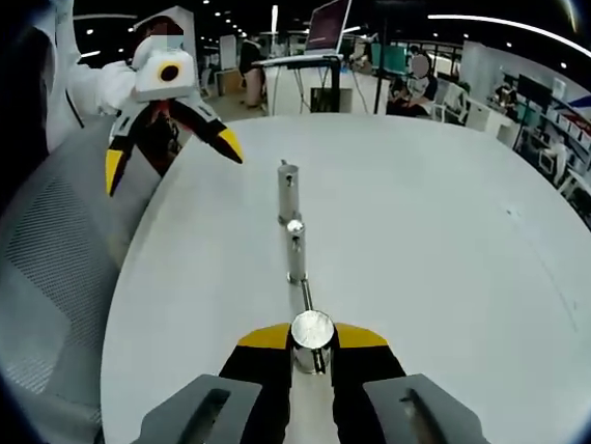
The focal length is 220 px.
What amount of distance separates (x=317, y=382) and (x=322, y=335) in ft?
0.218

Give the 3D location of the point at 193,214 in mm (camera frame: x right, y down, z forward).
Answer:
(-131, -11, 261)

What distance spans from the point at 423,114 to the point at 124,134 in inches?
101.05

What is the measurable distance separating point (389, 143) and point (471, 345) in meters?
0.407

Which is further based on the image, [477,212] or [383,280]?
[477,212]

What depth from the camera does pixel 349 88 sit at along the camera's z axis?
1821 mm

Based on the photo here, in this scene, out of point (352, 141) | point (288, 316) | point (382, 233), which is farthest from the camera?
point (352, 141)

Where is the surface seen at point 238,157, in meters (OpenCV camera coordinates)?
(-0.067, -0.078, 0.250)

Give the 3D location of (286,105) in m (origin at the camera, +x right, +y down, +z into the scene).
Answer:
(-0.085, -1.086, 1.850)

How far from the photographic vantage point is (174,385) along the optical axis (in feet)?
0.376

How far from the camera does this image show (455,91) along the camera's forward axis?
2031mm

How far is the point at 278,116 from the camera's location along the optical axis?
0.565 metres

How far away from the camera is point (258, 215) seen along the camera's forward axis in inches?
10.05

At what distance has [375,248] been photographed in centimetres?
21.2

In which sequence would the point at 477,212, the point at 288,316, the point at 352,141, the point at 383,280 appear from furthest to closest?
the point at 352,141, the point at 477,212, the point at 383,280, the point at 288,316

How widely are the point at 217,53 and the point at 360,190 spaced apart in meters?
5.998

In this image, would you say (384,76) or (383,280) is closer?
(383,280)

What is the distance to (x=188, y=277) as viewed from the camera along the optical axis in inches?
7.53

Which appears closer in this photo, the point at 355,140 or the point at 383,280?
the point at 383,280

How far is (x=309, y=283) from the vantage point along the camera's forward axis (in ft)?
0.610

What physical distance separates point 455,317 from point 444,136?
1.876 ft

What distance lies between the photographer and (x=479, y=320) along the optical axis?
0.454 ft

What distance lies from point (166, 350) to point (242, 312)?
7.6 centimetres
